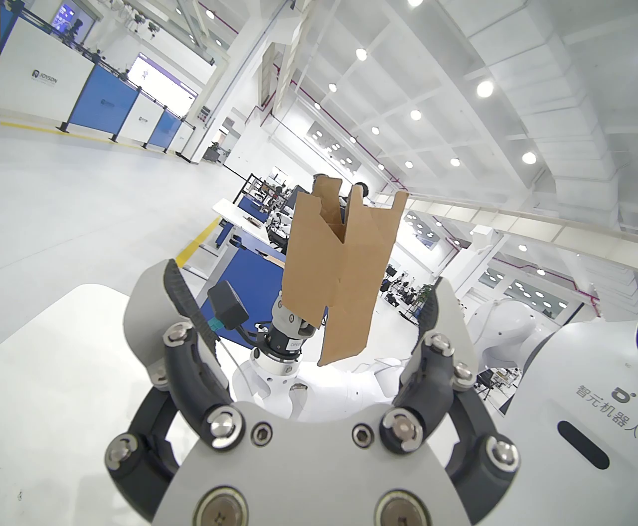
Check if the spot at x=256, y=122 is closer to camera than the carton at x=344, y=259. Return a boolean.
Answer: false
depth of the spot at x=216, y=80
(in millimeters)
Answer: 4945 millimeters
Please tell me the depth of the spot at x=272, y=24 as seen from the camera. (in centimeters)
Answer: 413.9 centimeters
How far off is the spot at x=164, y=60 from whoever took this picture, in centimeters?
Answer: 491.9 centimeters
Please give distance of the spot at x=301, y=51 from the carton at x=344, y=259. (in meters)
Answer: 6.852 meters
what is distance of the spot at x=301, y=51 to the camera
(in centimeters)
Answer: 508.1 centimeters
